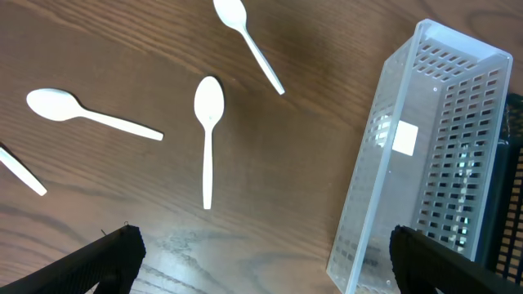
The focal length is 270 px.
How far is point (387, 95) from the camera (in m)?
0.34
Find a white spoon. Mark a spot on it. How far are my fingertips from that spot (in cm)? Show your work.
Where the fingertips would meet: at (261, 241), depth ~ 9.5 cm
White spoon: at (209, 103), depth ~ 34.6 cm
Ahead = object depth - fingertip depth = 34.6 - 9.5 = 25.1 cm
Right of the fingertips ~ -6.9 cm
Down from the fingertips ~ -9.1 cm
Distance = sqrt(ahead**2 + right**2 + down**2) = sqrt(25.1**2 + (-6.9)**2 + (-9.1)**2) = 27.6 cm
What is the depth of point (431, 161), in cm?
37.6
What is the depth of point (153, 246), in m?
0.32
